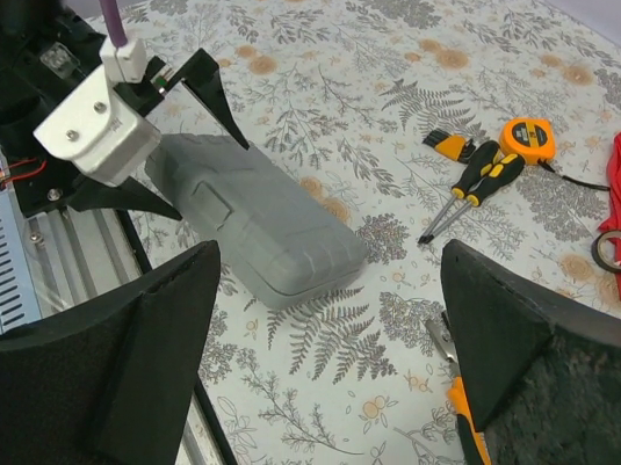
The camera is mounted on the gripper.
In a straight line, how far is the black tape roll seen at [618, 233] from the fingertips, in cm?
It measures 40.9cm.
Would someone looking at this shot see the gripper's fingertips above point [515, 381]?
Yes.
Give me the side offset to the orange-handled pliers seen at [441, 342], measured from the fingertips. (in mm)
Roughly 93mm right.
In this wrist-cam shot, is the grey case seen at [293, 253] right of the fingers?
no
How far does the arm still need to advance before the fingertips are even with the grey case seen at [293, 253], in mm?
It's 102mm.
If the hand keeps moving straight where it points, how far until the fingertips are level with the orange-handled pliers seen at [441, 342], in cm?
The orange-handled pliers seen at [441, 342]: 6.7cm.
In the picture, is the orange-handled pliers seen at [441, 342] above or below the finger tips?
The orange-handled pliers seen at [441, 342] appears below the finger tips in the picture.
